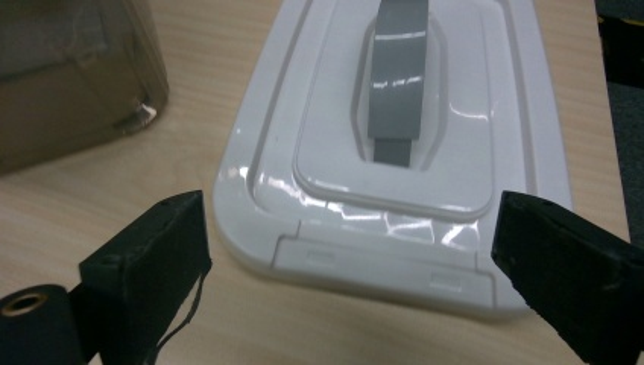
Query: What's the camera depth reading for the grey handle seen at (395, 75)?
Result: 0.154 m.
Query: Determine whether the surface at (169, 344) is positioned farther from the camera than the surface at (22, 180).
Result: No.
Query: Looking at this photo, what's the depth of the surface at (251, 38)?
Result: 0.224 m.
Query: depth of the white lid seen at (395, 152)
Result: 0.163 m.
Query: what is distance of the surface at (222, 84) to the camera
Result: 0.204 m.
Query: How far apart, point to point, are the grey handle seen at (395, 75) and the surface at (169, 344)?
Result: 0.154 m.
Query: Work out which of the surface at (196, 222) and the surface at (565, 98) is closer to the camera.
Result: The surface at (196, 222).
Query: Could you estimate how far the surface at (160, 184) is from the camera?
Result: 0.170 m.
